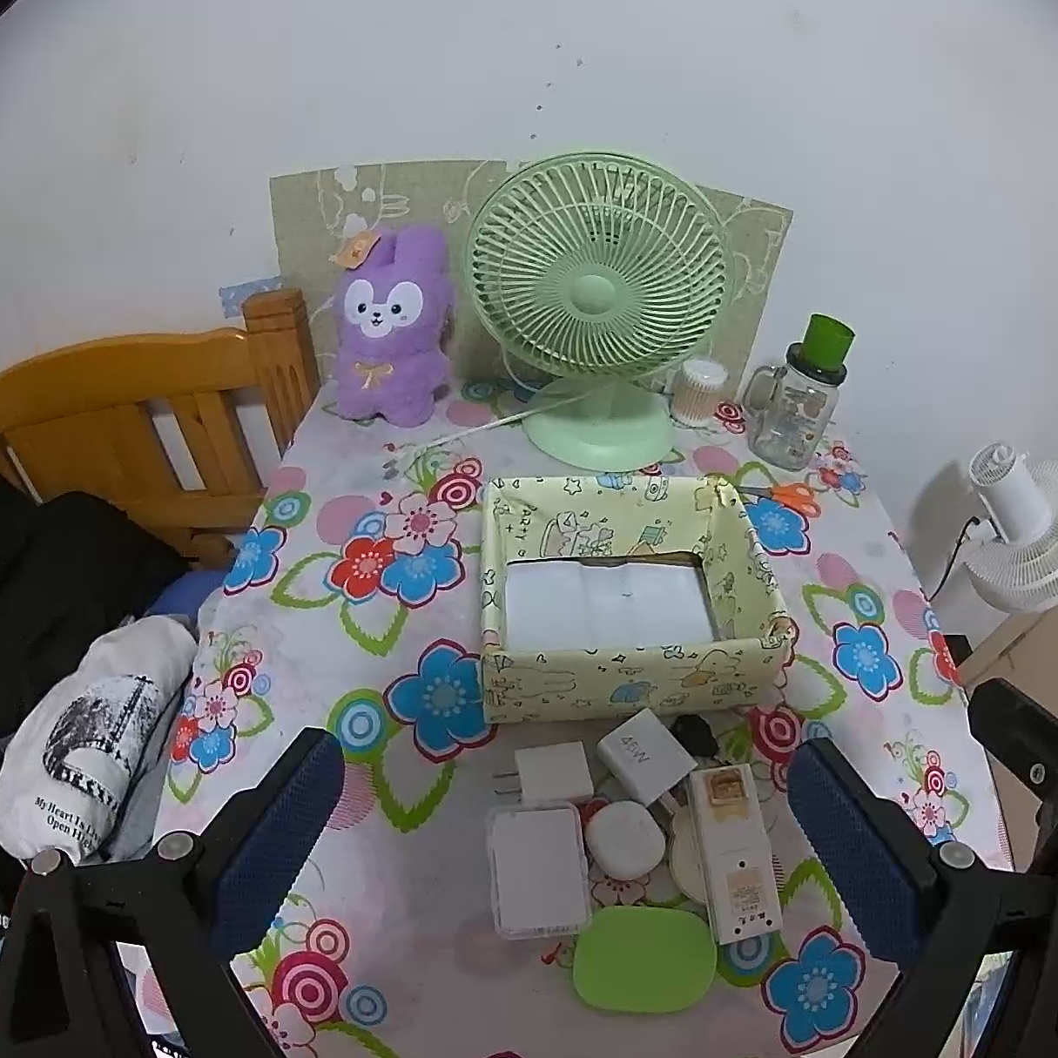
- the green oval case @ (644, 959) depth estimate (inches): 10.7
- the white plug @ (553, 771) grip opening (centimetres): 4.6
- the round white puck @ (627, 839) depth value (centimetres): 31.1
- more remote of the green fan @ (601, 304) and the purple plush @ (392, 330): purple plush
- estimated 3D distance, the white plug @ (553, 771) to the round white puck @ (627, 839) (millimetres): 66
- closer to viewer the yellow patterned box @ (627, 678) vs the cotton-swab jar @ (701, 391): yellow patterned box
